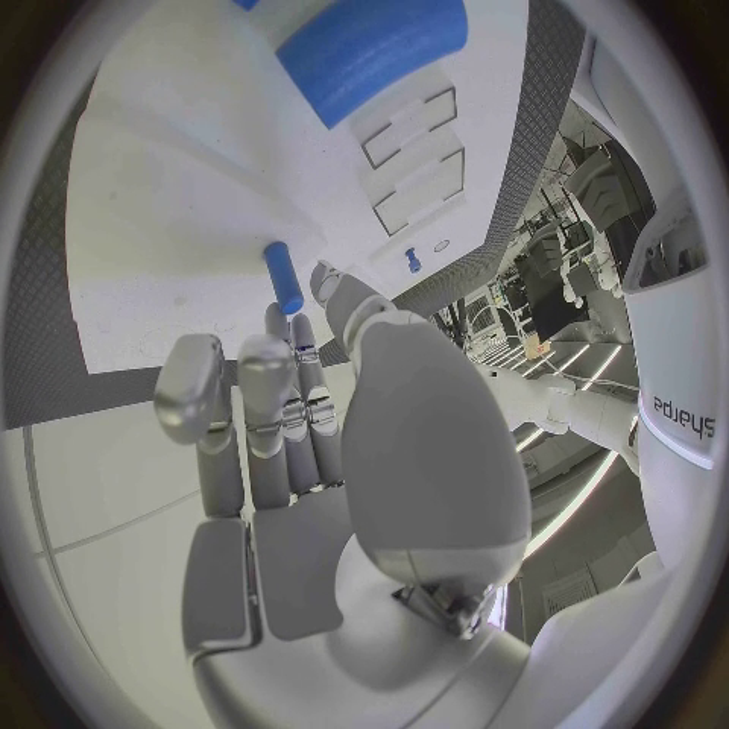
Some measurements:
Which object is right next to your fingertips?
A blue cylindrical peg is right next to your fingertips.
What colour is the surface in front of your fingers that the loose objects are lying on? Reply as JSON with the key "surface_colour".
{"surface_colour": "white"}
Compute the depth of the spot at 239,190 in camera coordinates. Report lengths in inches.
3.3
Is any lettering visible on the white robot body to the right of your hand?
Yes, there is lettering.
